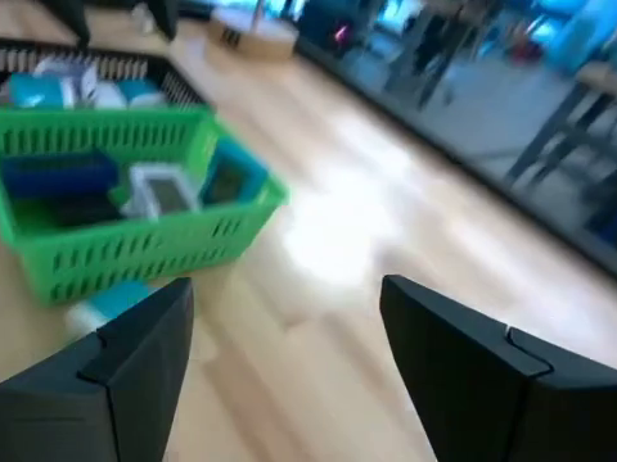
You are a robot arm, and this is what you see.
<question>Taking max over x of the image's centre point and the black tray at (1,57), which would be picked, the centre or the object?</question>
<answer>The centre</answer>
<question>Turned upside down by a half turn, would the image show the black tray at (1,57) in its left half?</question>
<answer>No</answer>
